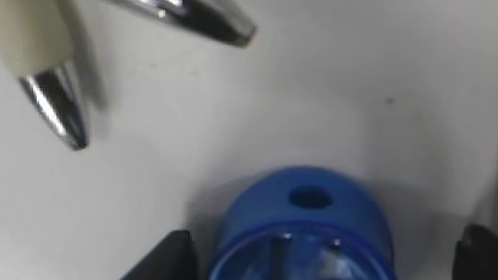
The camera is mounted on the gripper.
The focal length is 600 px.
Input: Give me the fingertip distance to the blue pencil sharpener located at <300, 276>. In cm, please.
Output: 1.6 centimetres.
